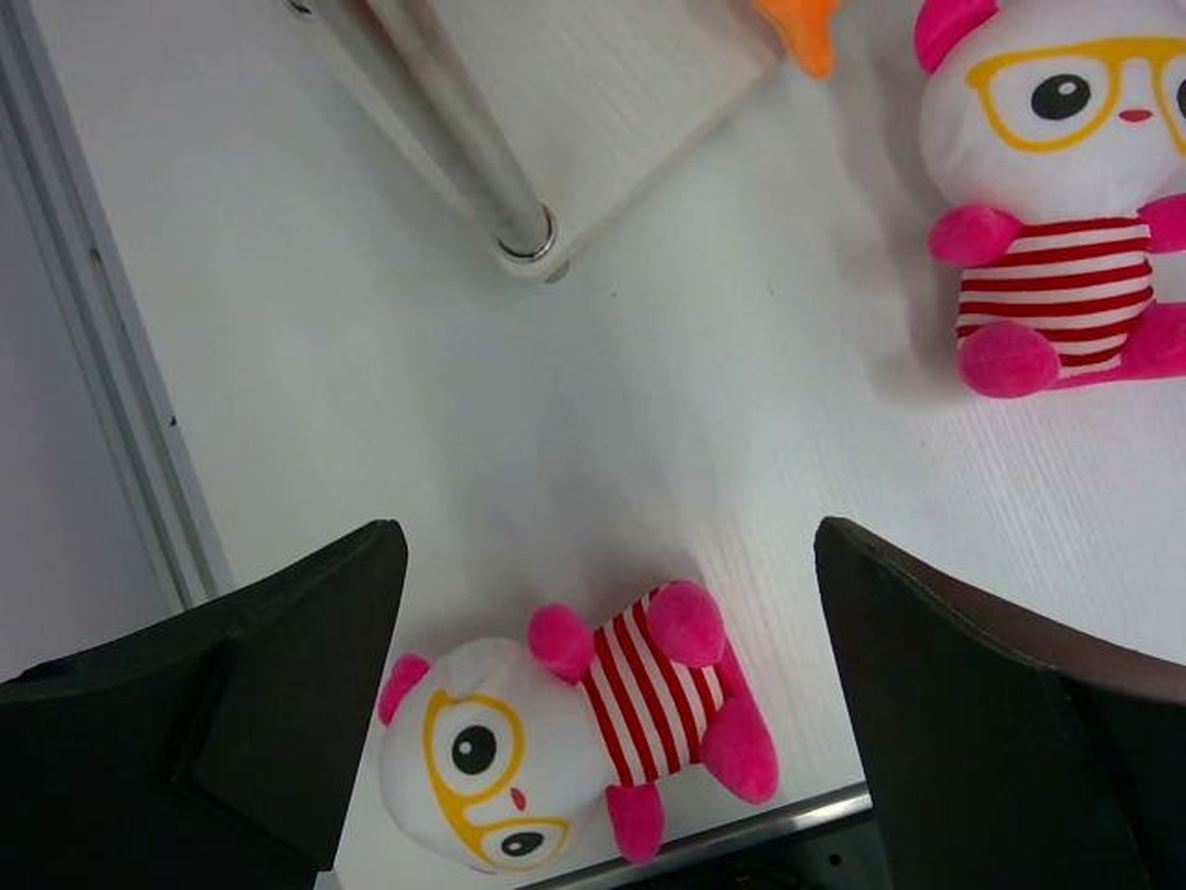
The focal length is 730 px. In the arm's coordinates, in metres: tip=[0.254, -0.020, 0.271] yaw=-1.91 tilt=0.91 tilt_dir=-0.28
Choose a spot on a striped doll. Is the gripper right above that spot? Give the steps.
Striped doll: pixel (508, 737)
Going straight down, the gripper lands at: (651, 495)
Offset right in the picture ≈ -0.062 m
Offset up in the picture ≈ -0.107 m
Picture right, in the arm's axes = (cos(yaw), sin(yaw)) = (cos(-1.91), sin(-1.91)) = (-0.333, -0.943)
Picture up, in the arm's axes = (-sin(yaw), cos(yaw)) = (0.943, -0.333)
Move = offset right * picture right + offset up * picture up = -0.062 * (-0.333, -0.943) + (-0.107) * (0.943, -0.333) = (-0.080, 0.094) m
New position = tip + move = (0.254, -0.020) + (-0.080, 0.094) = (0.174, 0.074) m
Distance to move = sqrt((-0.080)^2 + 0.094^2) = 0.123 m
Lined up (within 0.02 m)? 0.123 >= 0.02, so no
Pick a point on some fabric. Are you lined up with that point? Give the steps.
Fabric: pixel (653, 705)
Going straight down, the gripper lands at: (651, 495)
Offset right in the picture ≈ 0.002 m
Offset up in the picture ≈ -0.097 m
Picture right, in the arm's axes = (cos(yaw), sin(yaw)) = (cos(-1.91), sin(-1.91)) = (-0.333, -0.943)
Picture up, in the arm's axes = (-sin(yaw), cos(yaw)) = (0.943, -0.333)
Move = offset right * picture right + offset up * picture up = 0.002 * (-0.333, -0.943) + (-0.097) * (0.943, -0.333) = (-0.092, 0.030) m
New position = tip + move = (0.254, -0.020) + (-0.092, 0.030) = (0.162, 0.010) m
Distance to move = sqrt((-0.092)^2 + 0.030^2) = 0.097 m
Lined up (within 0.02 m)? 0.097 >= 0.02, so no
